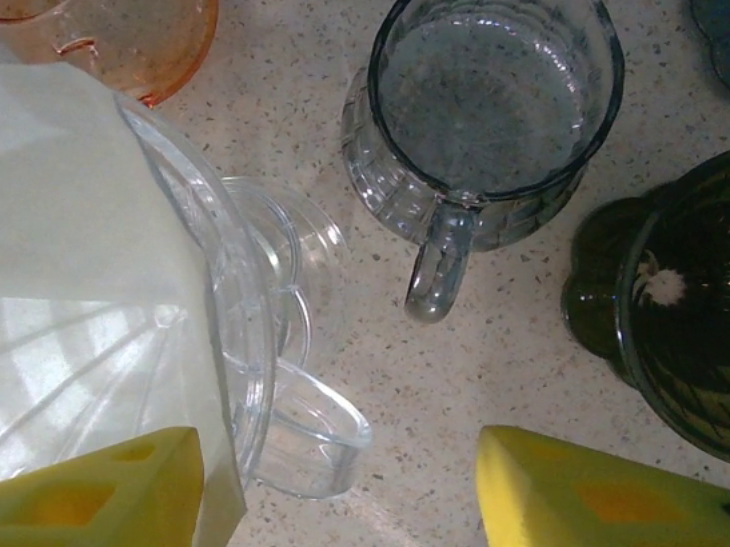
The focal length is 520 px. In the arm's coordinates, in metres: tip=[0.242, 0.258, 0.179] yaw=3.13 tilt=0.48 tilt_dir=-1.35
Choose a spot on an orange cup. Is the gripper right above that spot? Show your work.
Orange cup: at (128, 0)
Going straight down, the gripper lands at: (377, 331)
Gap right in the image ≈ -0.128 m
Gap up in the image ≈ 0.174 m
Image right, in the arm's axes = (cos(yaw), sin(yaw)) = (cos(3.13), sin(3.13)) = (-1.000, 0.012)
Image up, in the arm's axes = (-sin(yaw), cos(yaw)) = (-0.012, -1.000)
Move = gap right × image right + gap up × image up = -0.128 × (-1.000, 0.012) + 0.174 × (-0.012, -1.000) = (0.126, -0.176) m
Goal = tip + move = (0.242, 0.258) + (0.126, -0.176) = (0.368, 0.082) m
Distance to move = √(0.126² + (-0.176)²) = 0.216 m
Lined up (within 0.02 m)? 0.216 ≥ 0.02, so no
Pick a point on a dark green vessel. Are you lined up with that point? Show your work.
Dark green vessel: at (689, 320)
Going straight down, the gripper lands at: (377, 331)
Gap right in the image ≈ 0.141 m
Gap up in the image ≈ 0.006 m
Image right, in the arm's axes = (cos(yaw), sin(yaw)) = (cos(3.13), sin(3.13)) = (-1.000, 0.012)
Image up, in the arm's axes = (-sin(yaw), cos(yaw)) = (-0.012, -1.000)
Move = gap right × image right + gap up × image up = 0.141 × (-1.000, 0.012) + 0.006 × (-0.012, -1.000) = (-0.141, -0.004) m
Goal = tip + move = (0.242, 0.258) + (-0.141, -0.004) = (0.101, 0.254) m
Distance to move = √((-0.141)² + (-0.004)²) = 0.141 m
Lined up (within 0.02 m)? 0.141 ≥ 0.02, so no
